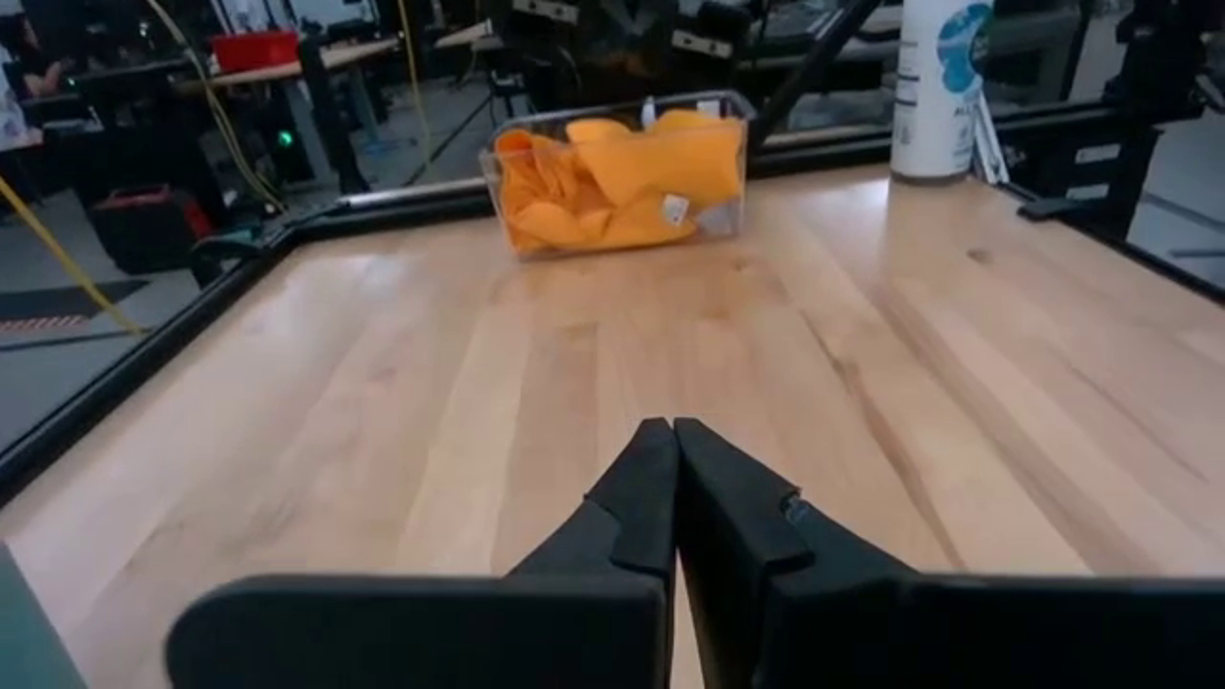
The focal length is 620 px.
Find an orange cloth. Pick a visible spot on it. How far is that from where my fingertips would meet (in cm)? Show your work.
Where the fingertips would meet: pixel (675, 459), depth ≈ 11.0 cm
Orange cloth: pixel (588, 184), depth ≈ 54.4 cm
Forward = object depth - fingertip depth = 54.4 - 11.0 = 43.4 cm
Right of the fingertips ≈ -3.6 cm
Down from the fingertips ≈ -16.4 cm
Distance = √(forward² + right² + down²) = √(43.4² + (-3.6)² + (-16.4)²) = 46.5 cm
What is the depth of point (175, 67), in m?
3.40
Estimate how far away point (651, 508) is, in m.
0.07
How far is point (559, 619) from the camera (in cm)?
3.5
